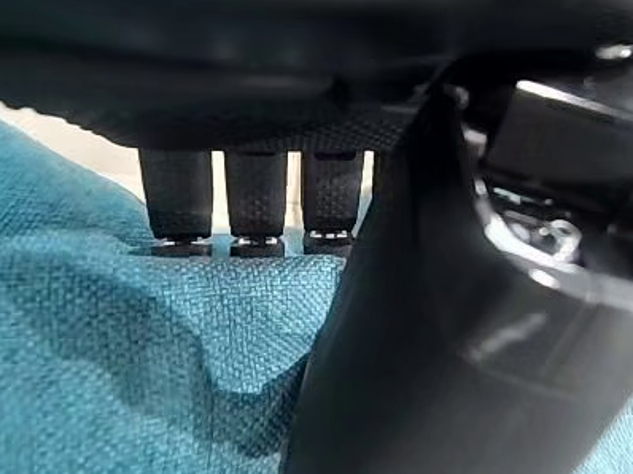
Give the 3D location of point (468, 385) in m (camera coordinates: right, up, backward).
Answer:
(0.022, -0.021, -0.070)

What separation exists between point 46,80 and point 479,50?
6.2 centimetres

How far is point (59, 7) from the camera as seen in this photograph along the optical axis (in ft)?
0.19

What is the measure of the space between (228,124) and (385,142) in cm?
2.9

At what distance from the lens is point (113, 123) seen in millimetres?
87

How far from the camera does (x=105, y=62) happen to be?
65mm

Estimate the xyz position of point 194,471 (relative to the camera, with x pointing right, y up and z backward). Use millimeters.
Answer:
(-22, -43, -92)

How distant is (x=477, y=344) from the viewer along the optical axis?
6.6 cm

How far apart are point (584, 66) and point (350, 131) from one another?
0.04m

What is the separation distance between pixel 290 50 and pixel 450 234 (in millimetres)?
32

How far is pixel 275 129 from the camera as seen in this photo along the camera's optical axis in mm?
87

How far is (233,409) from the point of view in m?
0.10

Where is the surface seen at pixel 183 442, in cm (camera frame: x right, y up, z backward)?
(-2.5, -3.9, -9.4)

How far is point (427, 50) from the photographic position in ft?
0.20

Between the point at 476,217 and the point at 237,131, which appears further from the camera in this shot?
the point at 237,131

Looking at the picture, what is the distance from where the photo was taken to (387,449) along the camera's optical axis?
81 mm

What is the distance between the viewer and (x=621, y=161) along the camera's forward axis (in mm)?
70

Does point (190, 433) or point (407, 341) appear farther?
point (190, 433)

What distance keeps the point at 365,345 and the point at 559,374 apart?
0.093 feet

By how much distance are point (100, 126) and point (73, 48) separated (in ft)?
0.09

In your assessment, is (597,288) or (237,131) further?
(237,131)
